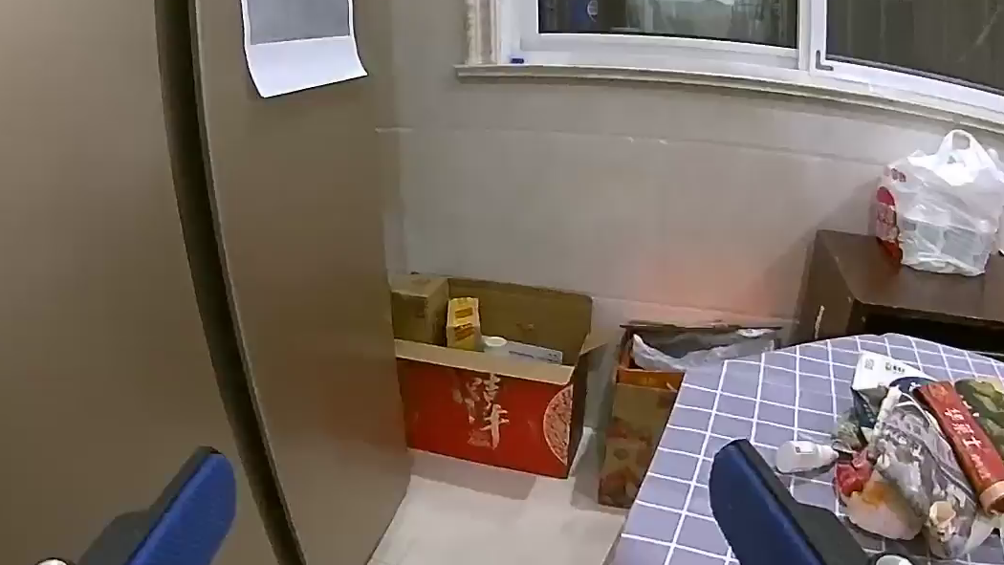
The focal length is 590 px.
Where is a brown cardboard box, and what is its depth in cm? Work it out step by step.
Position in the image: (420, 299)
Edges: (414, 340), (421, 273)
Span in pixels = √((421 − 414)² + (340 − 273)²) = 67 px
Real span ≈ 16.3 cm
Depth = focal length × real span ÷ span in pixels = 590 × 16.3 ÷ 67 = 143.5 cm
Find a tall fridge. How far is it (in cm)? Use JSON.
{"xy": [85, 260], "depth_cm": 48.9}
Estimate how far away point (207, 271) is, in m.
0.699
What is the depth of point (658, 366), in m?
1.207
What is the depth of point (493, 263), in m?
1.521
